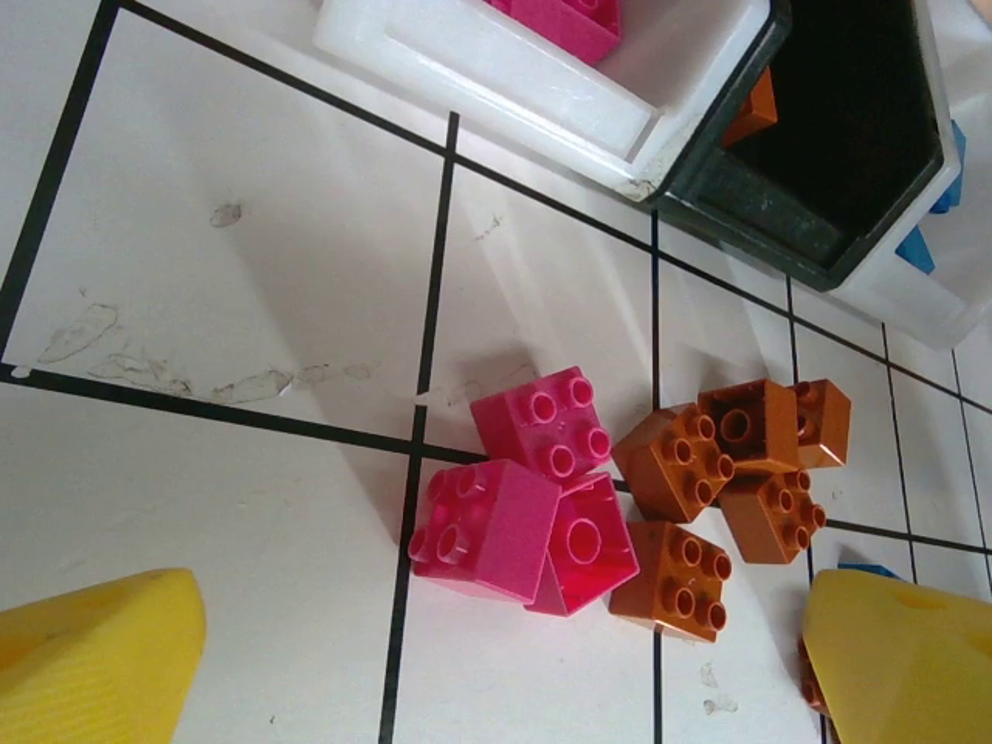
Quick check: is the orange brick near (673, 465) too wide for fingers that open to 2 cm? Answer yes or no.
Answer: yes
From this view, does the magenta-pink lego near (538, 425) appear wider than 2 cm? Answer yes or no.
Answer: yes
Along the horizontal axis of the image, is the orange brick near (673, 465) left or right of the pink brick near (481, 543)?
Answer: right
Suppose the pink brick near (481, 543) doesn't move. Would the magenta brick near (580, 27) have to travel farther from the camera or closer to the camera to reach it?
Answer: closer
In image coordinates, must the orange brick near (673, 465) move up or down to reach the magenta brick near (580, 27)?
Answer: up
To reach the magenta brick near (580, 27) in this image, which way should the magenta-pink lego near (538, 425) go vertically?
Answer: up
